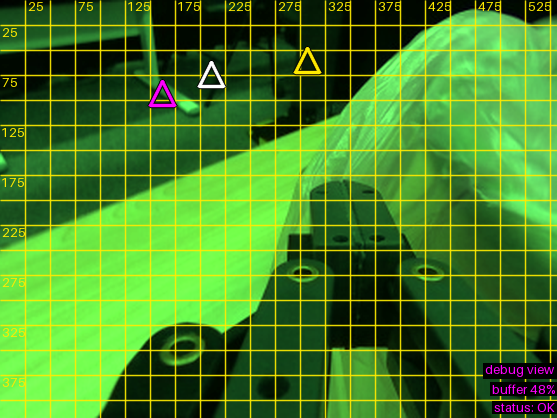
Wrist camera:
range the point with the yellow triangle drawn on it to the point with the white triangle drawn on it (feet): 2.7
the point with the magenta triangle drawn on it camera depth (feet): 6.1
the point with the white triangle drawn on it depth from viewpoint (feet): 7.0
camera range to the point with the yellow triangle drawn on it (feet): 4.9
